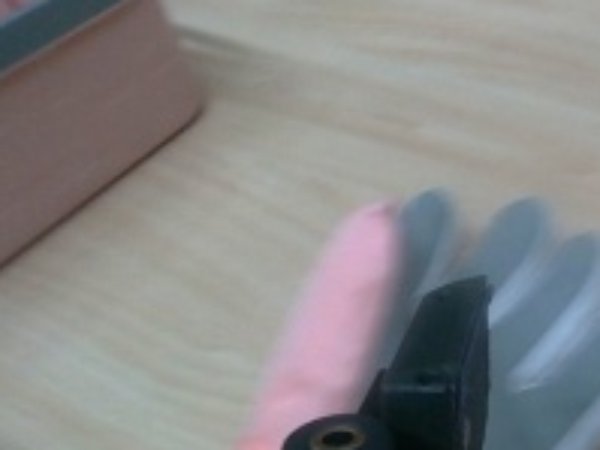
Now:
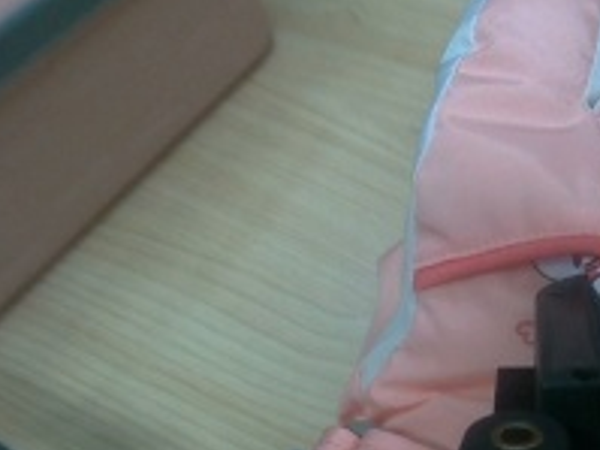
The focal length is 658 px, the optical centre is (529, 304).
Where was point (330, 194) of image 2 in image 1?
[226, 239]
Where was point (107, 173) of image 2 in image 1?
[19, 218]
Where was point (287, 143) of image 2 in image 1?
[198, 194]
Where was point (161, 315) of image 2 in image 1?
[44, 347]
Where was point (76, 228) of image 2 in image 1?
out of view
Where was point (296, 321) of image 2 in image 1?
[168, 353]
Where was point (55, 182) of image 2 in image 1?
out of view
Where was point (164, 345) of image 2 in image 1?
[40, 375]
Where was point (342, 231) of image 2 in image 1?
[229, 271]
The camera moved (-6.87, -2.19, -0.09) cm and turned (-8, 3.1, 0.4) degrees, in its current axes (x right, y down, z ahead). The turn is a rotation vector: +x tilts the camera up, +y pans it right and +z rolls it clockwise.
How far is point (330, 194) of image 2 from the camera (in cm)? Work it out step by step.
Match in image 1: (226, 239)
Lens distortion: small
Corrected for the turn = (226, 239) rotated by (8, -3.1, -0.4) degrees = (173, 144)
Parallax in x = 173 − 330 = -157 px
Pixels from centre = 173 − 529 = -356 px
Depth = (focal length × move right − pixels from centre × move ahead) / parallax = (658 × (-6.87) − (-356) × (-0.09)) / (-157) = (-4520.46 − 32.04) / (-157) = -4552.5 / (-157) = 29.0 cm
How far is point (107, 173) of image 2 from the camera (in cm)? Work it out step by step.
Match in image 1: (19, 218)
Lens distortion: small
Corrected for the turn = (19, 218) rotated by (8, -3.1, -0.4) degrees = (-58, 120)
Parallax in x = -58 − 107 = -165 px
Pixels from centre = -58 − 529 = -587 px
Depth = (focal length × move right − pixels from centre × move ahead) / parallax = (658 × (-6.87) − (-587) × (-0.09)) / (-165) = (-4520.46 − 52.83) / (-165) = -4573.29 / (-165) = 27.7 cm
